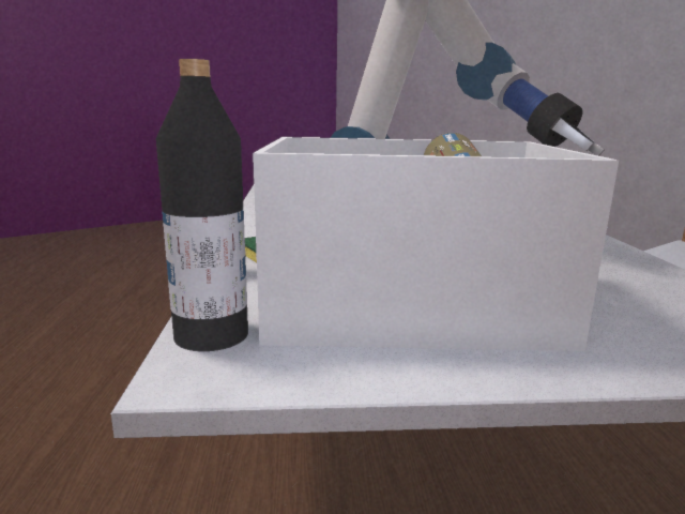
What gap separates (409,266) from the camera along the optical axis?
556 millimetres

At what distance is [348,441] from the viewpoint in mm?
1461

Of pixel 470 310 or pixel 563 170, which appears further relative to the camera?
pixel 470 310

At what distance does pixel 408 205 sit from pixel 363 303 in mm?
122

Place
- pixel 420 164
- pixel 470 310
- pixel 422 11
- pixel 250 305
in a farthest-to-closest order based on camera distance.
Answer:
pixel 422 11, pixel 250 305, pixel 470 310, pixel 420 164

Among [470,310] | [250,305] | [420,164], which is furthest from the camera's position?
[250,305]

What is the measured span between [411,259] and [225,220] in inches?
8.13

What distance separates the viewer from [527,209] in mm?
536

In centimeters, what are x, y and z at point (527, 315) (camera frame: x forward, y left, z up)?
(57.2, -21.1, -6.7)

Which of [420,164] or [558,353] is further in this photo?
[558,353]

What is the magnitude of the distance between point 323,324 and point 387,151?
319 millimetres

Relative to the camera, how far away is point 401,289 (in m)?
0.56

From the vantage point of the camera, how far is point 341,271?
1.829 ft

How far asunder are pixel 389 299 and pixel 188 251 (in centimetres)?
22.5

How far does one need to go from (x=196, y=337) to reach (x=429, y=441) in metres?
1.09

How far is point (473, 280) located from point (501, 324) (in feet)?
0.21

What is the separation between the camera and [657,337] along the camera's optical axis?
0.62 m

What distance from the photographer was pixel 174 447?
1.42 metres

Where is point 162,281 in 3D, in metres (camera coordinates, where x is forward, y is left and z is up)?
(2.726, 0.980, -0.131)

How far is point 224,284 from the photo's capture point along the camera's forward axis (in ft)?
1.81

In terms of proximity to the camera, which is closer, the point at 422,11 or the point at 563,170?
the point at 563,170

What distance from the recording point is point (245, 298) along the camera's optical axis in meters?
0.59

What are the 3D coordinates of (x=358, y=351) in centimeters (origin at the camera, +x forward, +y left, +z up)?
(57.4, -1.8, -10.8)
